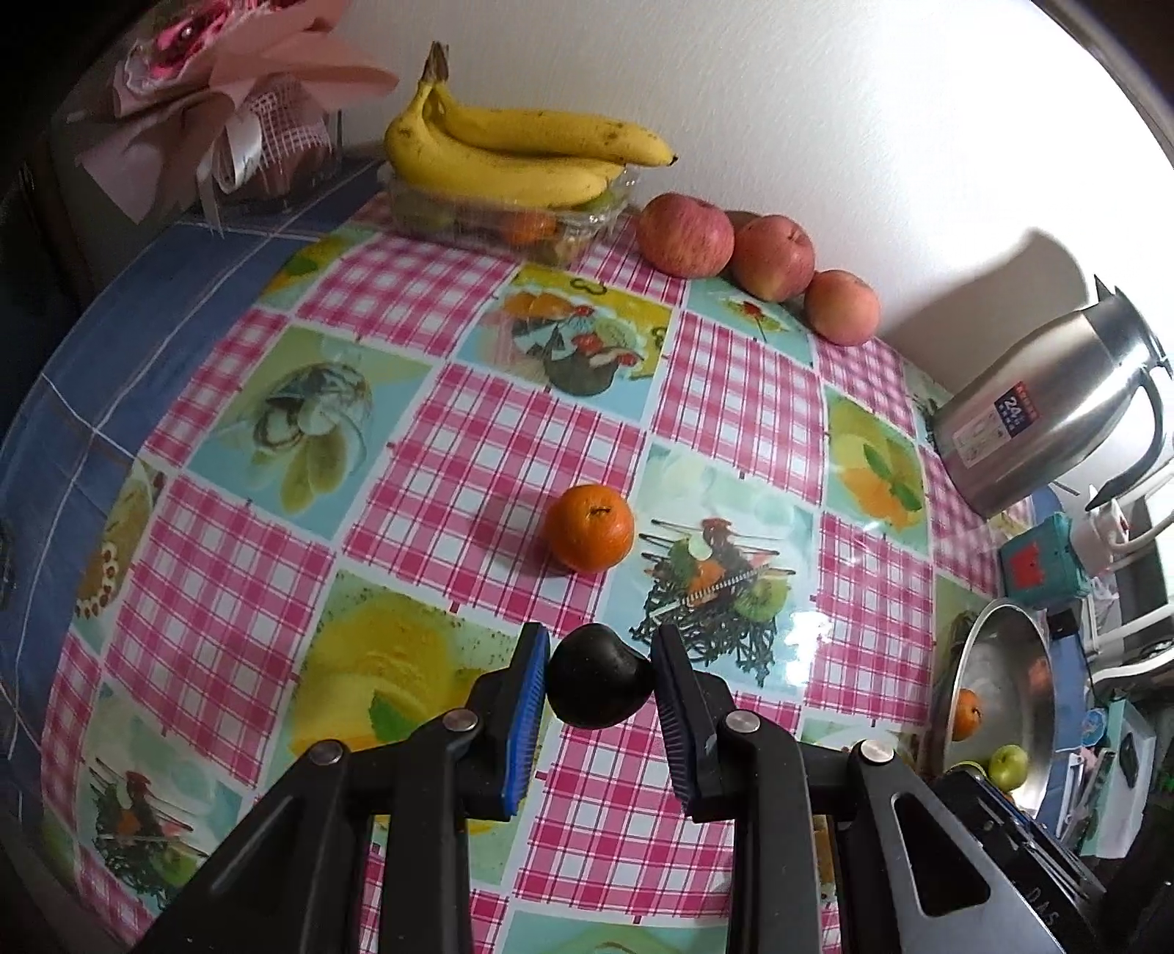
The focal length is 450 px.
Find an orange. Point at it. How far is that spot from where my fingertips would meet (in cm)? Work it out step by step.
Where the fingertips would meet: pixel (593, 633), depth: about 13.1 cm
Orange: pixel (588, 528), depth: about 18.9 cm
Forward = object depth - fingertip depth = 18.9 - 13.1 = 5.8 cm
Right of the fingertips: about -0.2 cm
Down from the fingertips: about -3.0 cm
Total distance = sqrt(forward^2 + right^2 + down^2) = sqrt(5.8^2 + (-0.2)^2 + (-3.0)^2) = 6.5 cm
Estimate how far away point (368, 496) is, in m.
0.201
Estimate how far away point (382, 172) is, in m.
0.232
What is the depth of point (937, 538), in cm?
28.8
